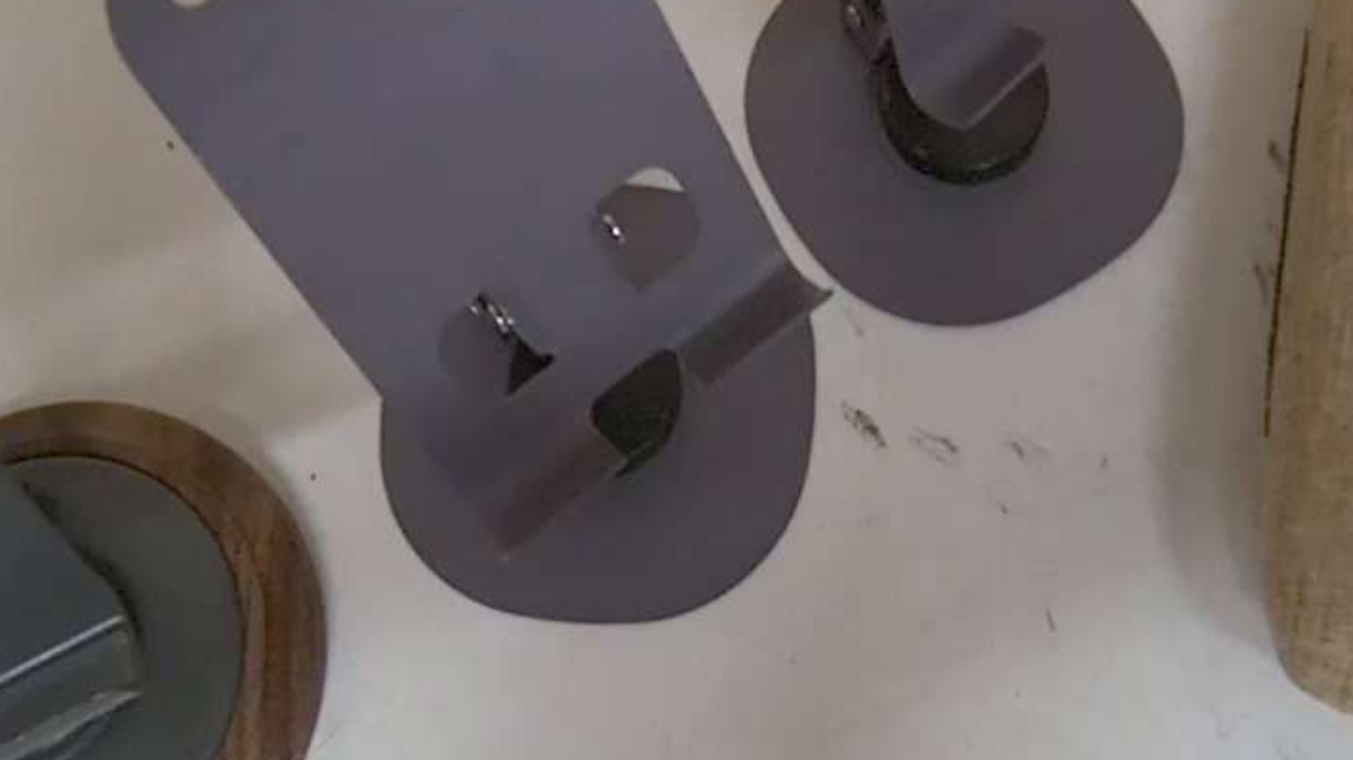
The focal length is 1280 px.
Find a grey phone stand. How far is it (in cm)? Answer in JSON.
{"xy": [437, 103], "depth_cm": 16.5}
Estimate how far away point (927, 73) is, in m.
0.202
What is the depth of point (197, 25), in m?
0.151
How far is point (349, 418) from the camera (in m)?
0.251
